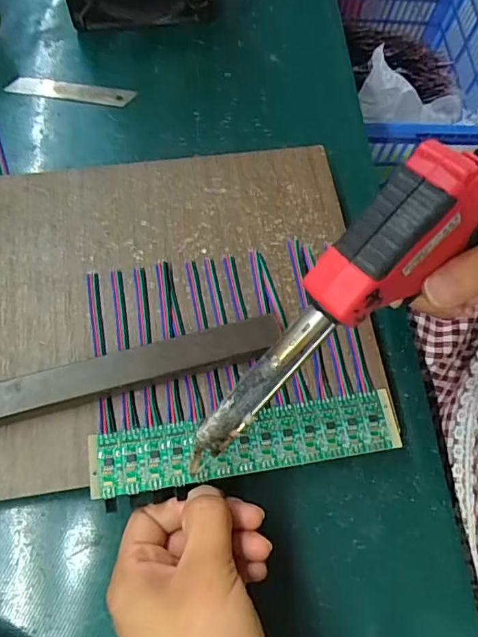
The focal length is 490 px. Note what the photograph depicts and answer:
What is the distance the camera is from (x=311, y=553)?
0.901ft

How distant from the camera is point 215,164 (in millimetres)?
333

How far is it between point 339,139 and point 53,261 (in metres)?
0.236

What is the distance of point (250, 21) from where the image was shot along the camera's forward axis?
1.438 ft

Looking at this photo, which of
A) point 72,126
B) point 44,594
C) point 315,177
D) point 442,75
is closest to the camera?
point 44,594

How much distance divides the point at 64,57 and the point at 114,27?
0.052 m

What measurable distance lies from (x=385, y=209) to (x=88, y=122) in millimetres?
278

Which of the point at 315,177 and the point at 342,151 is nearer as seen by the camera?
the point at 315,177

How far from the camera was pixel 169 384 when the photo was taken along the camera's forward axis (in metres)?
0.275

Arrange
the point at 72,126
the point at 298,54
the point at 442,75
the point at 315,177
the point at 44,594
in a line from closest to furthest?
the point at 44,594 → the point at 315,177 → the point at 72,126 → the point at 298,54 → the point at 442,75

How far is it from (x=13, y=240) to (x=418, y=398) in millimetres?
271

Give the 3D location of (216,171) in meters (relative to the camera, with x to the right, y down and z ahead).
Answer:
(-0.015, -0.098, 0.331)

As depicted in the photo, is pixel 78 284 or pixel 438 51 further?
pixel 438 51

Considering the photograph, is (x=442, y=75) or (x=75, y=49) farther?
(x=442, y=75)

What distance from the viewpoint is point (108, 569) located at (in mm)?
267

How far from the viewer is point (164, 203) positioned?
1.045 ft

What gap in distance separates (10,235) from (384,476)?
0.887 feet

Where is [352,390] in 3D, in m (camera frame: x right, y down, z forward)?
(0.064, 0.041, 0.279)

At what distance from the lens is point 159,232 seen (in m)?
0.311

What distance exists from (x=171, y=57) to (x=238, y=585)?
0.397 metres

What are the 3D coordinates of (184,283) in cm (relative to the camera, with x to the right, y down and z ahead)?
(-3.3, -2.1, 29.9)

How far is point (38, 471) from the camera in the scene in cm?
25.5

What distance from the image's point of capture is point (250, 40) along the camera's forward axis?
43.2 centimetres
